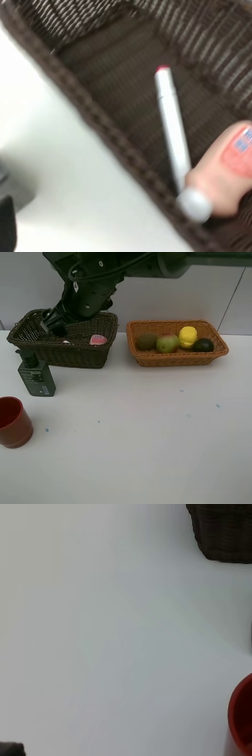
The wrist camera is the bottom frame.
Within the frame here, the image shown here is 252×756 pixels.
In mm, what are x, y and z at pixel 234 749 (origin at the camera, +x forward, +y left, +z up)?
(331, -69, -77)

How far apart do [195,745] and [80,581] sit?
215 millimetres

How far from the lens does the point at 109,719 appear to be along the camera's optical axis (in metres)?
0.43

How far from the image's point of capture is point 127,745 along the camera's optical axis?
0.42 metres

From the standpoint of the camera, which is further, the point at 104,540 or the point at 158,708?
the point at 104,540

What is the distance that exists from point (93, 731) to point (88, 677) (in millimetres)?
54

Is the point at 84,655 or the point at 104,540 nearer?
the point at 84,655

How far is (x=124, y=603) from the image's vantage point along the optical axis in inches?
20.37

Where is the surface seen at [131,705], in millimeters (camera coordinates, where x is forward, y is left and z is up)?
(441, -5, -63)

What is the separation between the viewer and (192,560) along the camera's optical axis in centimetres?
55.3

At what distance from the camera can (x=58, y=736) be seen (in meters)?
0.43

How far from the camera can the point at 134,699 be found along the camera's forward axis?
0.45 meters

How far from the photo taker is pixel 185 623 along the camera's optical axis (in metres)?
0.50

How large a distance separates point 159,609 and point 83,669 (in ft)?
0.32

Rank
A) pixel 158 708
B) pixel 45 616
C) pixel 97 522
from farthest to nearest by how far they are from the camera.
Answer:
1. pixel 97 522
2. pixel 45 616
3. pixel 158 708

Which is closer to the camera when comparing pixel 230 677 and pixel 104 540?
pixel 230 677

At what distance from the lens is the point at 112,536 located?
58.3 centimetres

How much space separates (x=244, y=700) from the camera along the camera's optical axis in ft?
1.18

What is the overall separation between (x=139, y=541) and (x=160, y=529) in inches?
1.24

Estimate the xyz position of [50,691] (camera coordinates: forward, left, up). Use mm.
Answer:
(456, 64, -52)

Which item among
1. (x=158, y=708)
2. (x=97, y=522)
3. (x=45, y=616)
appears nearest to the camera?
(x=158, y=708)

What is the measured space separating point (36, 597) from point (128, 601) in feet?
0.30

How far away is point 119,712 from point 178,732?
52mm
